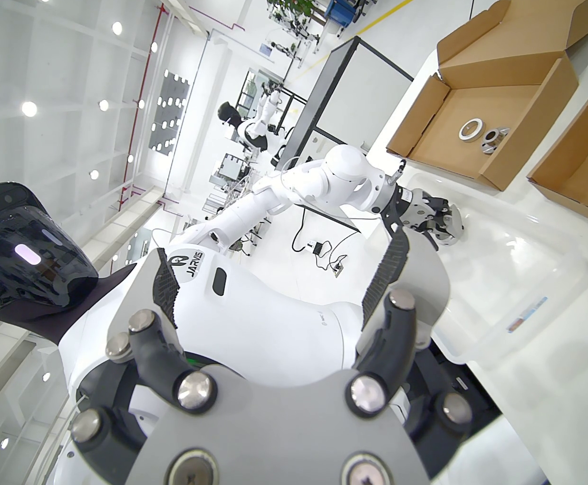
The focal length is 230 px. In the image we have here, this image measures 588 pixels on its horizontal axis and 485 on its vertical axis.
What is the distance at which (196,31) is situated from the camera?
15.425 feet

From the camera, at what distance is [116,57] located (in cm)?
411.8

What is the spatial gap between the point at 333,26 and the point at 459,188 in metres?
5.249

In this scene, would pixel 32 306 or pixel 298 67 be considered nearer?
pixel 32 306

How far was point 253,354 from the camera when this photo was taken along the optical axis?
1.166ft

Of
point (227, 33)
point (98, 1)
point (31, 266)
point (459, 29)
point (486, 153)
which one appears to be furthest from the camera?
point (227, 33)

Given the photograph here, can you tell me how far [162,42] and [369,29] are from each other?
4624 millimetres

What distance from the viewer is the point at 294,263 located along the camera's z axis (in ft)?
9.896

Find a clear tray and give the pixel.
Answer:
(514, 259)

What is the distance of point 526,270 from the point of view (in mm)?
326

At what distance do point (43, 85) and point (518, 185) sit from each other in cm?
558.3

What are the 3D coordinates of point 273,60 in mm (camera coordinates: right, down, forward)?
(-500, -4096, 4930)

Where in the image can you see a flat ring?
(469,129)

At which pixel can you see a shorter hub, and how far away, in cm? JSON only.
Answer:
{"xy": [493, 136], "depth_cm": 43.3}

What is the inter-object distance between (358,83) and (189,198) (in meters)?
6.099

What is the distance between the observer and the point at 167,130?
5504mm

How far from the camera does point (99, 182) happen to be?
502.5cm

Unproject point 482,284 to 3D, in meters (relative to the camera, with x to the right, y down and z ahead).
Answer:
(0.309, 0.070, 0.377)

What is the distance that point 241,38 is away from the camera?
4746mm

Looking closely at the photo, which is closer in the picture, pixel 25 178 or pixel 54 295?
pixel 54 295
